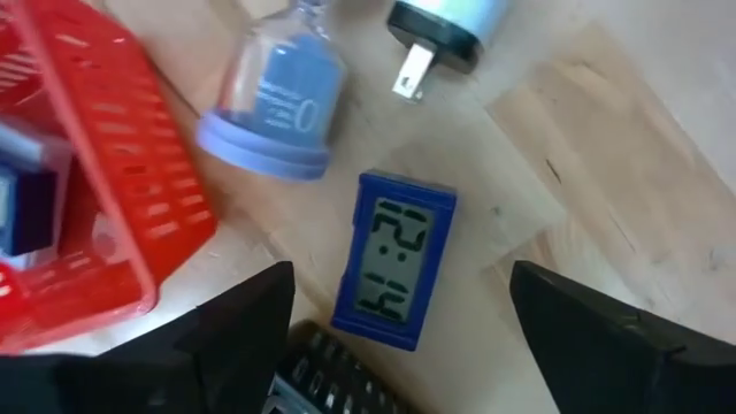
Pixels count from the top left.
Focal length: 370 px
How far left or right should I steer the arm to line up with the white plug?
9 millimetres right, roughly.

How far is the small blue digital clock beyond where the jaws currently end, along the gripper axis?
Estimated 21 millimetres.

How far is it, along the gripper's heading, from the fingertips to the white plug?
Around 15 millimetres forward.

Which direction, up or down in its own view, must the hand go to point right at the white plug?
Looks like up.

